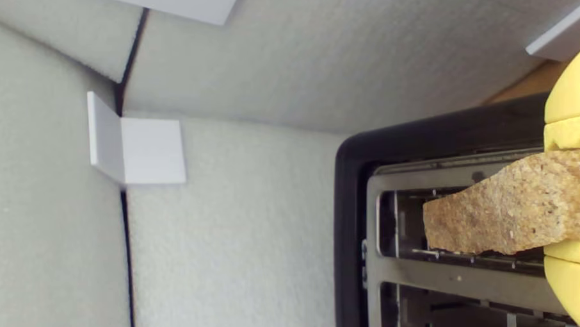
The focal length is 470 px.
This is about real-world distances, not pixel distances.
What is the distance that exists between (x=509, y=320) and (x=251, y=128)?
0.353 m

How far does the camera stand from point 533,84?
0.594 m

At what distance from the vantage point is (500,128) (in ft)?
1.033

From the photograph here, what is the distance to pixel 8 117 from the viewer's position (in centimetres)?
36.6

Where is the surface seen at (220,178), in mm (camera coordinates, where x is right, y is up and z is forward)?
(-80, -17, 542)

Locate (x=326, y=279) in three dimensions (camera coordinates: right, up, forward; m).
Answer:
(0.041, -0.132, 0.533)

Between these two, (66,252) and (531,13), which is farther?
(531,13)

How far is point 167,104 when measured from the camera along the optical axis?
54.3cm

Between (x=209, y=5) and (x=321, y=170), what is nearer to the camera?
(x=209, y=5)

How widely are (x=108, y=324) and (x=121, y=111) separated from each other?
0.247 metres

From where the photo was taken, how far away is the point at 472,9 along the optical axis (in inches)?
18.48

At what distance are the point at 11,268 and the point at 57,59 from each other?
21.3cm

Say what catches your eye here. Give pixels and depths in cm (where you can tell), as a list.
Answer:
- bread (539,213)
- silver top plate (456,277): 32.7 cm

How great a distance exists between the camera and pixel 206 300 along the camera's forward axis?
465 millimetres

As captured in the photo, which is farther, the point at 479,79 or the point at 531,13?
the point at 479,79

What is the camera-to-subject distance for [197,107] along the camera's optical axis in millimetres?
555

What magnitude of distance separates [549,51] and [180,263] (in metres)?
0.460

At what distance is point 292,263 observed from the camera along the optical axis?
525mm
